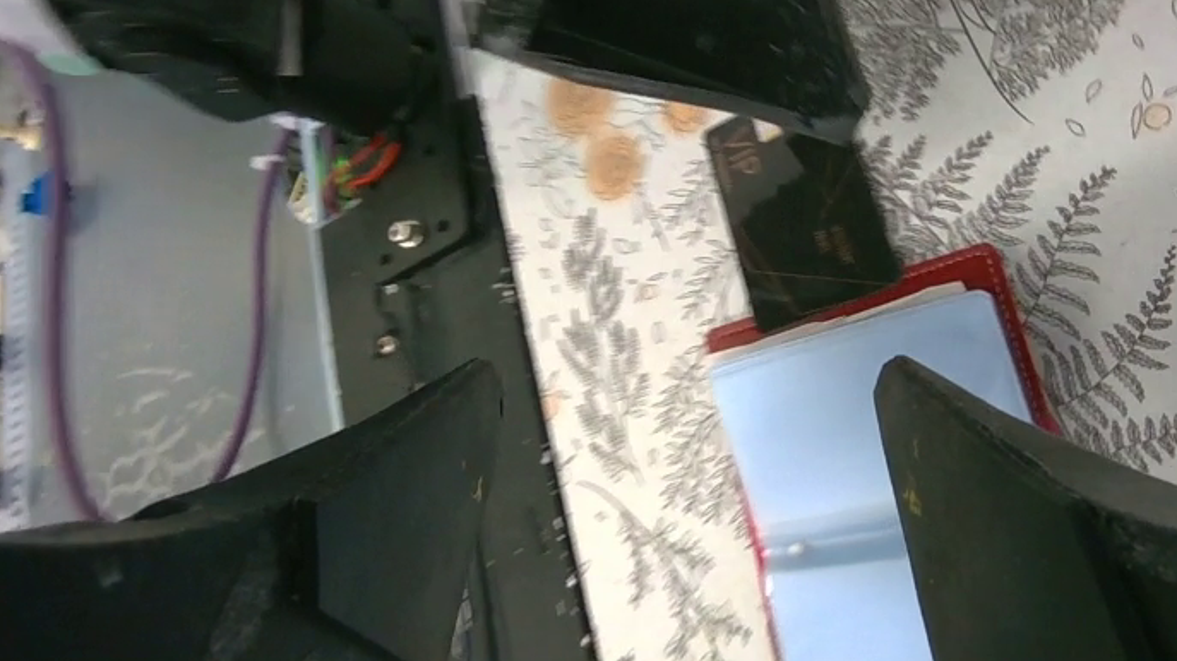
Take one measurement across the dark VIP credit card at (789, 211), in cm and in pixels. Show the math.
True size ≈ 5.1 cm
Endpoints: (734, 232), (867, 183)
Size in the image = √((867 − 734)² + (232 − 183)²) = 142 px
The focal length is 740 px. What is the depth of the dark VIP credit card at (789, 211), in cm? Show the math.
Depth = focal length × true size / size in the image = 740 × 5.1 / 142 = 26.6 cm
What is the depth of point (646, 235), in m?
0.297
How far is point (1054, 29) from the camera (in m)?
0.233
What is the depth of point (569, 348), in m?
0.308
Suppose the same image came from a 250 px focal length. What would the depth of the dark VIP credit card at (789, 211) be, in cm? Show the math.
Depth = focal length × true size / size in the image = 250 × 5.1 / 142 = 9.0 cm
